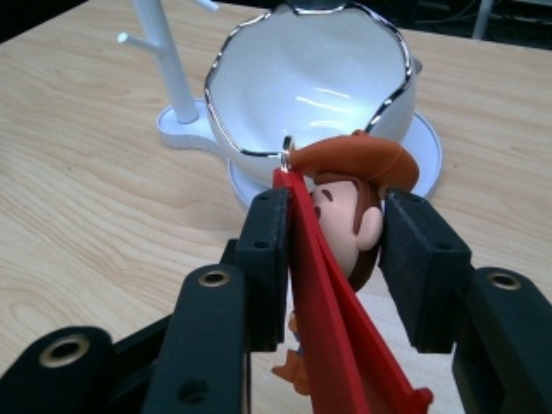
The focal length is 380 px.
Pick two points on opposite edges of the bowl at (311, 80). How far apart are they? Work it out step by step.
Actual size: about 12.7 cm
Edge pixels: (210, 118), (407, 49)
Size in pixels = sqrt((407 - 210)^2 + (118 - 49)^2) = 209 px
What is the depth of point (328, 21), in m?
0.251
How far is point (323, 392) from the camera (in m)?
0.070
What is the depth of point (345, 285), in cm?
8.0
